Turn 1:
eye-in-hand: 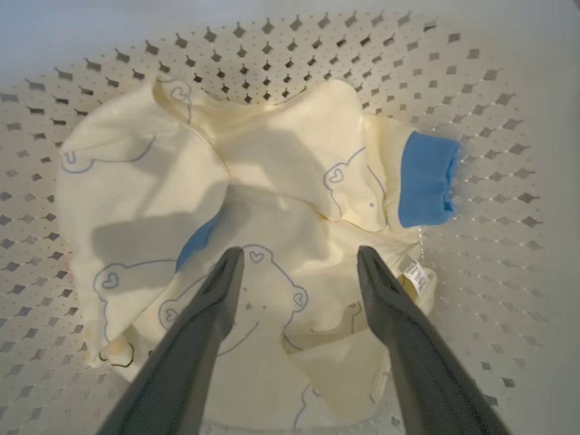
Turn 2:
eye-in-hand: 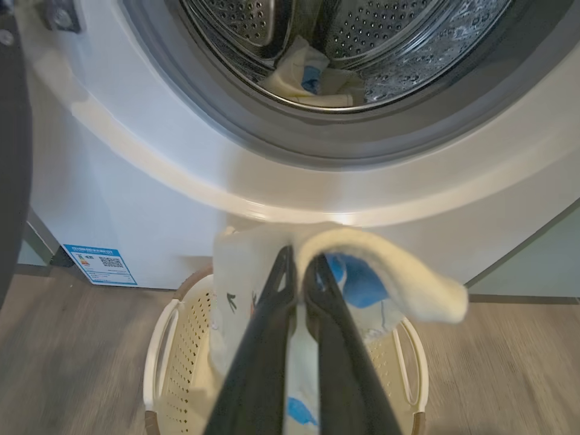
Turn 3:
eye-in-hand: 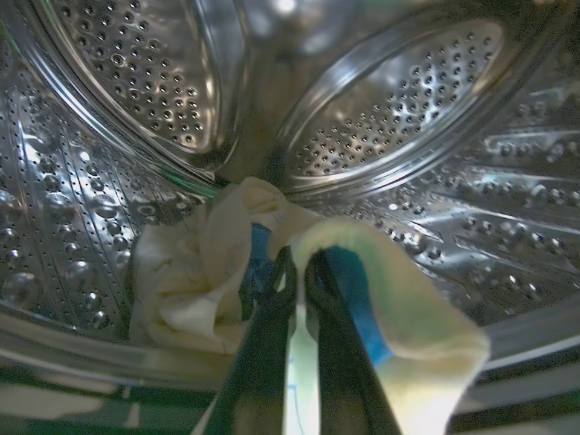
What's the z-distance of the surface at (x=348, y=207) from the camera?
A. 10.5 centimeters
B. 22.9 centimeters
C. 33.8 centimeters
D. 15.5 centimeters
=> C
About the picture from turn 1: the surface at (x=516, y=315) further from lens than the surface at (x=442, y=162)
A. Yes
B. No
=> B
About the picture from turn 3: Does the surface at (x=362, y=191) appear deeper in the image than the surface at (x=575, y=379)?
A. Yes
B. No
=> A
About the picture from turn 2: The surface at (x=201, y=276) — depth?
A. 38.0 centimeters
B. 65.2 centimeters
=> A
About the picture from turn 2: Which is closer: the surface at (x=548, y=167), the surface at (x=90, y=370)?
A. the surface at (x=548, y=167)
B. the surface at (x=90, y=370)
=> A
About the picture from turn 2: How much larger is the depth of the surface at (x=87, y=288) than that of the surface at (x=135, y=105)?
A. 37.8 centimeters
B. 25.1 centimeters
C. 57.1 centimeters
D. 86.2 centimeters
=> B
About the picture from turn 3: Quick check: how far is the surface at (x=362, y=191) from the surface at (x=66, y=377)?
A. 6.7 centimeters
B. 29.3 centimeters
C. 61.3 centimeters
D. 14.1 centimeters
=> B
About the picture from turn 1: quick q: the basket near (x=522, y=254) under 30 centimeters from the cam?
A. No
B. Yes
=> B
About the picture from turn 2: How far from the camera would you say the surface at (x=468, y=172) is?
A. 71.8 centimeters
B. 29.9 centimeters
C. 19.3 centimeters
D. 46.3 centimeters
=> B
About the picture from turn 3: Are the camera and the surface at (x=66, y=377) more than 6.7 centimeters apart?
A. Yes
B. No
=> A
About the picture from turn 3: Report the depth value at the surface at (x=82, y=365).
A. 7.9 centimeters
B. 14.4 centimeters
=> B
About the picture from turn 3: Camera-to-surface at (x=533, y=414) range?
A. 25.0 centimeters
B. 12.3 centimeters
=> B
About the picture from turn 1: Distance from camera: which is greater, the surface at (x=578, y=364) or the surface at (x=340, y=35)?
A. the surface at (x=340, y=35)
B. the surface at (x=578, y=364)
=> A
